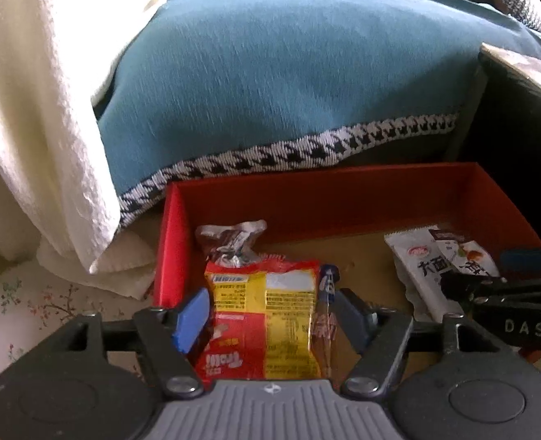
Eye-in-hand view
(1) What's the difference between how far the point at (297, 23) is and how far the yellow-red packet seen at (265, 319) is from the camera, in inches? Tell me briefly.
Solution: 1.0 inches.
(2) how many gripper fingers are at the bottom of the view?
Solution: two
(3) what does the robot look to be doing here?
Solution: picking or placing packets in a box
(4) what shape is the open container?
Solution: rectangular
(5) Depth estimate for the point at (260, 160), please. I need it in inches. Tell me briefly.
Solution: Close to 8.5 inches.
